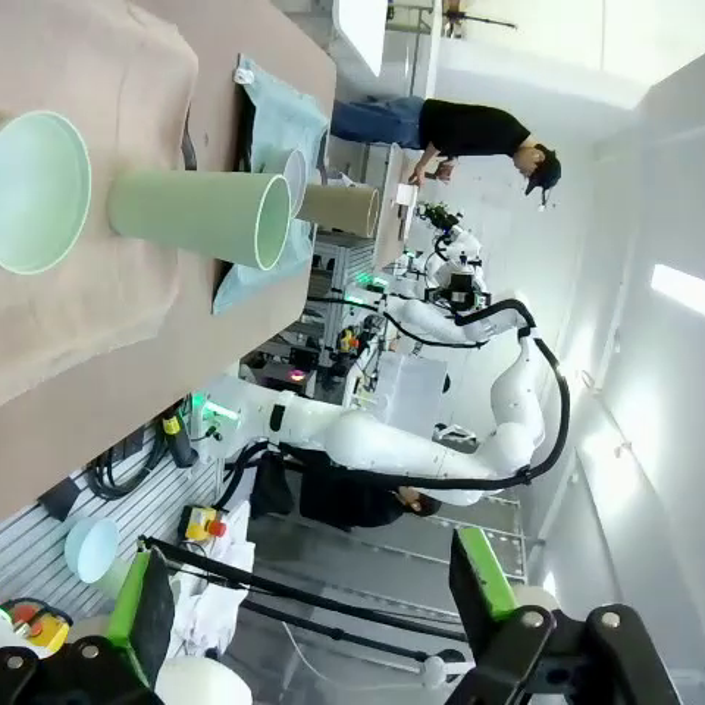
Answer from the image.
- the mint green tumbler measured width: 72 mm.
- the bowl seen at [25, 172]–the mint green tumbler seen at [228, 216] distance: 173 mm.
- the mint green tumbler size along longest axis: 175 mm.
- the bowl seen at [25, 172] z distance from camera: 349 mm.
